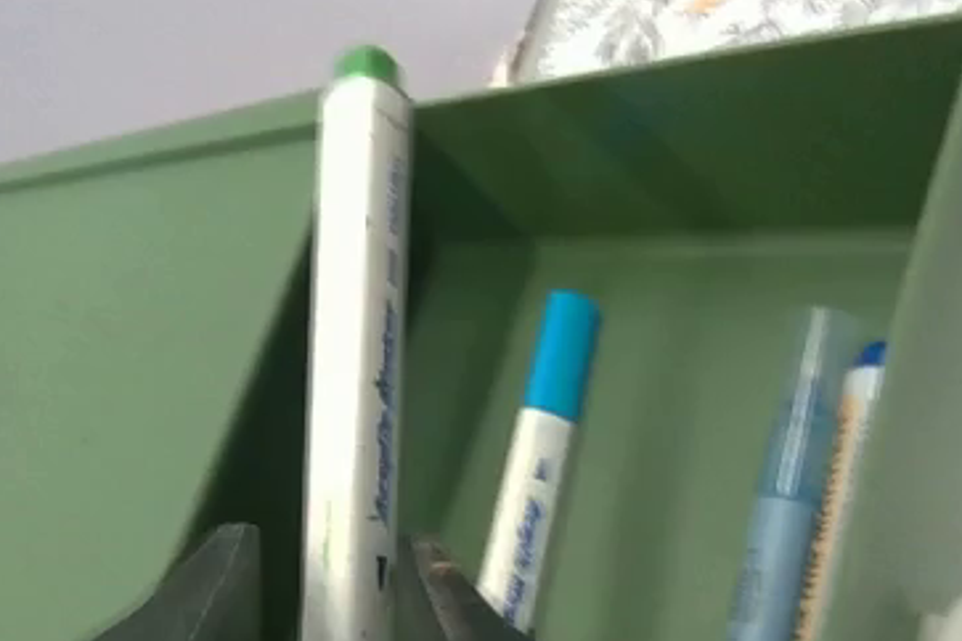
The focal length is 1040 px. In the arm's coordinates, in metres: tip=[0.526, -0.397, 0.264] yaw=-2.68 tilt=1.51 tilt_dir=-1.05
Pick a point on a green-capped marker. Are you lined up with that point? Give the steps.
Green-capped marker: pixel (364, 109)
Going straight down, the gripper lands at: (324, 551)
Offset right in the picture ≈ 0.027 m
Offset up in the picture ≈ 0.056 m
Picture right, in the arm's axes = (cos(yaw), sin(yaw)) = (cos(-2.68), sin(-2.68)) = (-0.895, -0.445)
Picture up, in the arm's axes = (-sin(yaw), cos(yaw)) = (0.445, -0.895)
Move = offset right × picture right + offset up × picture up = 0.027 × (-0.895, -0.445) + 0.056 × (0.445, -0.895) = (0.001, -0.062) m
Target = tip + move = (0.526, -0.397) + (0.001, -0.062) = (0.527, -0.459) m
Distance to move = √(0.001² + (-0.062)²) = 0.062 m
Lined up (within 0.02 m)? 0.062 ≥ 0.02, so no
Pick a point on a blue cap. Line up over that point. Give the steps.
Blue cap: pixel (563, 350)
Going straight down, the gripper lands at: (324, 551)
Offset right in the picture ≈ 0.006 m
Offset up in the picture ≈ 0.076 m
Picture right, in the arm's axes = (cos(yaw), sin(yaw)) = (cos(-2.68), sin(-2.68)) = (-0.895, -0.445)
Picture up, in the arm's axes = (-sin(yaw), cos(yaw)) = (0.445, -0.895)
Move = offset right × picture right + offset up × picture up = 0.006 × (-0.895, -0.445) + 0.076 × (0.445, -0.895) = (0.028, -0.071) m
Target = tip + move = (0.526, -0.397) + (0.028, -0.071) = (0.554, -0.468) m
Distance to move = √(0.028² + (-0.071)²) = 0.076 m
Lined up already (within 0.02 m)? 0.076 ≥ 0.02, so no
